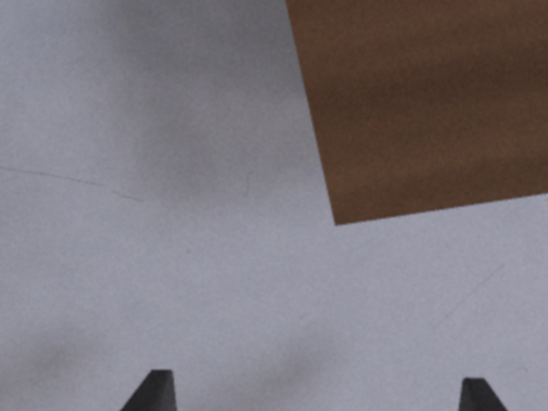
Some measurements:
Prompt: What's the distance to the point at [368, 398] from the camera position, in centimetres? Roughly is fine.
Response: 15 centimetres

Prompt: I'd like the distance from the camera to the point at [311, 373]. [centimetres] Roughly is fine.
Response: 14 centimetres

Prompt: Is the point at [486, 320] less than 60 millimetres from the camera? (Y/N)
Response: N

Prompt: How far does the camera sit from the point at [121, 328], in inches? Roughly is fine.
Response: 6 inches

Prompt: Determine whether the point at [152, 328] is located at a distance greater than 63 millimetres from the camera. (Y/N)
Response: Y

